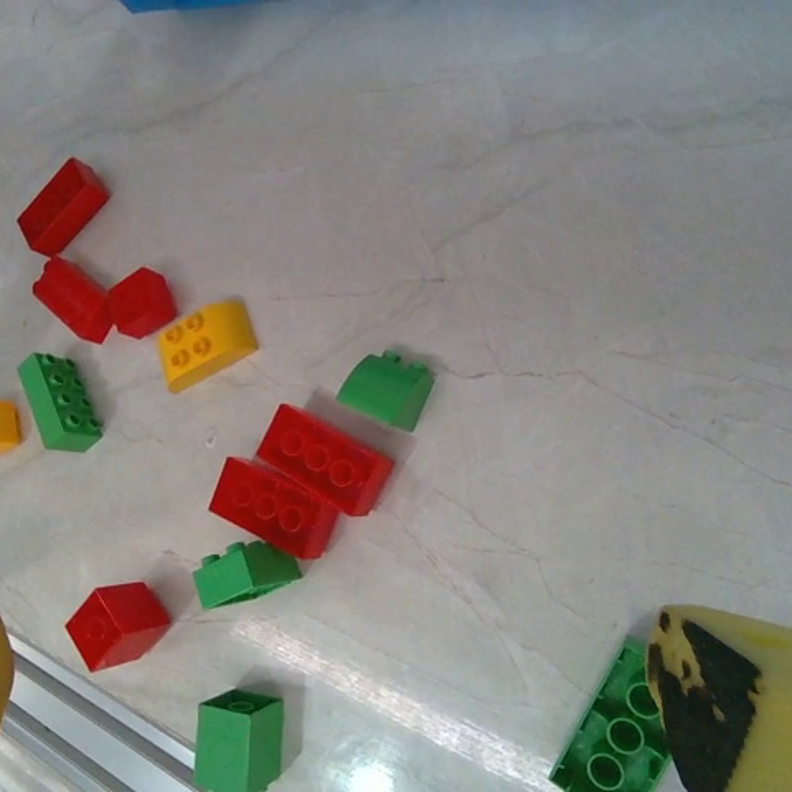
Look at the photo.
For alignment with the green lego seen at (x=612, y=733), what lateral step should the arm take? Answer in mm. From here, 113 millimeters right.
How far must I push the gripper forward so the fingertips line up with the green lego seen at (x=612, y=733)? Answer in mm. Looks like 100 millimeters.
